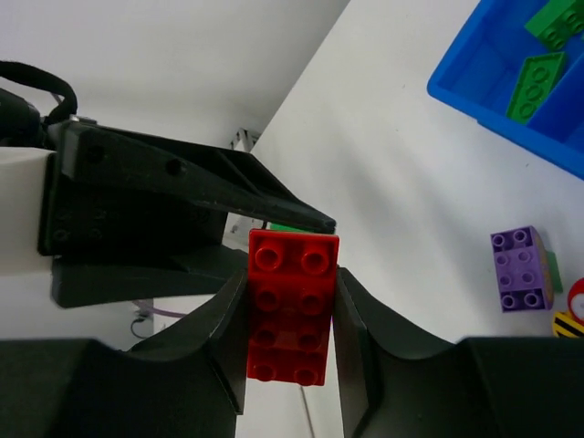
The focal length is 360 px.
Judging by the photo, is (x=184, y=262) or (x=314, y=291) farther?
(x=184, y=262)

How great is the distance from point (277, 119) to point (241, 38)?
0.564ft

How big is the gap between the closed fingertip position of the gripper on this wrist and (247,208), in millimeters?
41

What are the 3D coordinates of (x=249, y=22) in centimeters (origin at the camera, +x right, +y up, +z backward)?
(-9.4, 38.6, -68.4)

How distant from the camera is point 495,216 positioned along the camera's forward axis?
0.33 m

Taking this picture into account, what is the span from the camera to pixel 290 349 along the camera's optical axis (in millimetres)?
133

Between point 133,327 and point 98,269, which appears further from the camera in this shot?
point 133,327

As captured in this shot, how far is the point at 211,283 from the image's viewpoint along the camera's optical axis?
18.0 centimetres

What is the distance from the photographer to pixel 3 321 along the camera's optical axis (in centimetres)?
123.0

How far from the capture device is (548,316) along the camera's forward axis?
27.9 cm

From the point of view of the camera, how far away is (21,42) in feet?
2.05

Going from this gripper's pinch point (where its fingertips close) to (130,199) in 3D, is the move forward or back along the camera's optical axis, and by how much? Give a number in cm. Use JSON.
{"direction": "forward", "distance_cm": 3.0}

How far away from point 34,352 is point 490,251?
35.5cm

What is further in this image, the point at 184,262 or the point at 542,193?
the point at 542,193

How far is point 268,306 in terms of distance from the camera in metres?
0.13

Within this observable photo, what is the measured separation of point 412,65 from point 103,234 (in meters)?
0.42

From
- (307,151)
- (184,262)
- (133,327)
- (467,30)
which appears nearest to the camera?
(184,262)

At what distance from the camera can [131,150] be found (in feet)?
0.50

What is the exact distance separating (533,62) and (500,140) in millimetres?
71

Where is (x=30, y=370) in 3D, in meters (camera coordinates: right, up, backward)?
(-0.024, -0.013, -0.032)

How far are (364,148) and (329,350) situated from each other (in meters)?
0.27

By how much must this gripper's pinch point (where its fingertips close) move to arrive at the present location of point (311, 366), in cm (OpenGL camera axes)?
(0.8, -3.2, 1.6)

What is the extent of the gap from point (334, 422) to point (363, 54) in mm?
512

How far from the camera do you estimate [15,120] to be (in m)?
0.19

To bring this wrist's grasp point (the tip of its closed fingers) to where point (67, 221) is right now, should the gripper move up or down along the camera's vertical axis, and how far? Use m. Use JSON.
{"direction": "up", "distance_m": 0.023}

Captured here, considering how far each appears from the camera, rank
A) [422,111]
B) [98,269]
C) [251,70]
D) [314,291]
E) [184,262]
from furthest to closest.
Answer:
[251,70], [422,111], [184,262], [98,269], [314,291]

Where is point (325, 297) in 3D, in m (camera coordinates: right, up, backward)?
(0.009, -0.026, -0.128)
